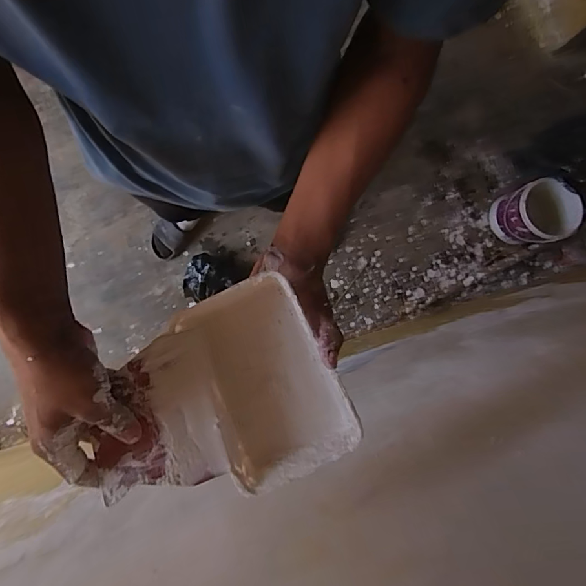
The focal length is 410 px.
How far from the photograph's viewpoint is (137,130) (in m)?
0.334

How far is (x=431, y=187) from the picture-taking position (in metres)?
1.333

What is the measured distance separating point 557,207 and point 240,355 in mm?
1173

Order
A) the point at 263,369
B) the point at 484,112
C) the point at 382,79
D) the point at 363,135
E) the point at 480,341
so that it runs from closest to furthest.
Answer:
the point at 382,79 < the point at 363,135 < the point at 263,369 < the point at 480,341 < the point at 484,112

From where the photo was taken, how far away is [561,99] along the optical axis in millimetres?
1266

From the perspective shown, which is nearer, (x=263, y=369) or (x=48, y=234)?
(x=48, y=234)

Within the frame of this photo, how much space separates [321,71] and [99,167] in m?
0.314

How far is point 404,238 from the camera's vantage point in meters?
1.334

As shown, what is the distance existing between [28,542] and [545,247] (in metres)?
1.491

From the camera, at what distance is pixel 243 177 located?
1.428 ft

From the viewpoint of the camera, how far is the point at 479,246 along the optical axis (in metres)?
1.351

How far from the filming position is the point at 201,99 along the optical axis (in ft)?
0.982

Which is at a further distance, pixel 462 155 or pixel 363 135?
pixel 462 155

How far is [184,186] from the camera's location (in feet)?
1.459

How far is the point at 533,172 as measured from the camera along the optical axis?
1.263 m

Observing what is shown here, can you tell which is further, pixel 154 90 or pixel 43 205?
pixel 43 205

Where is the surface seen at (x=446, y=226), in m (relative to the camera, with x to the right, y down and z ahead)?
(0.497, -0.227, 1.346)

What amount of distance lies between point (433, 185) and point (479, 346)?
0.672 metres

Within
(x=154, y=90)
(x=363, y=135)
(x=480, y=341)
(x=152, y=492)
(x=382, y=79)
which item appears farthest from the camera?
(x=480, y=341)

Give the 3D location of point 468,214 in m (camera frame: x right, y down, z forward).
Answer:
(0.569, -0.268, 1.350)

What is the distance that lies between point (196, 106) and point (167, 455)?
0.967ft

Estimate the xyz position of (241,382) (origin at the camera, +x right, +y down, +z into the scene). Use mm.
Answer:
(-50, 80, 400)

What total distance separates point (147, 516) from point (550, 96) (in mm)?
1522
